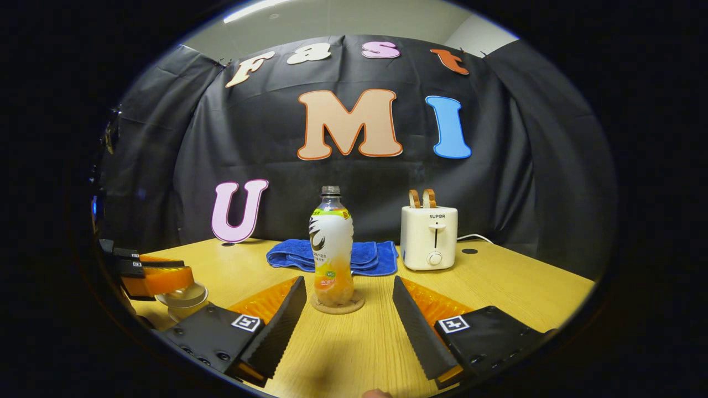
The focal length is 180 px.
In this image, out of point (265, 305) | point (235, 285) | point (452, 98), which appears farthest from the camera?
point (452, 98)

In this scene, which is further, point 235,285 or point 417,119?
point 417,119

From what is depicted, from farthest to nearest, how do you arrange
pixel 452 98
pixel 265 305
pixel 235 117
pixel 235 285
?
1. pixel 235 117
2. pixel 452 98
3. pixel 235 285
4. pixel 265 305

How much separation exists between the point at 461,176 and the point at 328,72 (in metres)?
0.758

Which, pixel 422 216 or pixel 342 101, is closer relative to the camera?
pixel 422 216

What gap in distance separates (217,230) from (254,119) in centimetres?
59.1

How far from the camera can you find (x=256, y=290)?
27.7 centimetres

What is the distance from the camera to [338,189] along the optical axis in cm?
25.4

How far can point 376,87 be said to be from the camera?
56.9 cm

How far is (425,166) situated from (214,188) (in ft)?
3.097

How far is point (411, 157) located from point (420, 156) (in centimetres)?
3.5

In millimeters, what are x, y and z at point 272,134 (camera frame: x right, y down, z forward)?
(-337, -320, 610)

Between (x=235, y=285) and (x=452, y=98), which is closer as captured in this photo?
(x=235, y=285)

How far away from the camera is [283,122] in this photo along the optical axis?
0.601 meters

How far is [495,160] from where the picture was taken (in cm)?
51.1

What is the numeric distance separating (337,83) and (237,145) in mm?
540

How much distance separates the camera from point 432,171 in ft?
1.893

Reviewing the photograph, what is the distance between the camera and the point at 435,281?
12.66 inches

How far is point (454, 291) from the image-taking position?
0.263m

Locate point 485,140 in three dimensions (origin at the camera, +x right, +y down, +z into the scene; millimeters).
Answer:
(519, -288, 518)

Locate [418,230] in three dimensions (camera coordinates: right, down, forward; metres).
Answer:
(0.142, 0.067, 0.372)

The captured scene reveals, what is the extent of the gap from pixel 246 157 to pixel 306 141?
0.288 metres

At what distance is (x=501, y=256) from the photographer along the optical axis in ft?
1.216
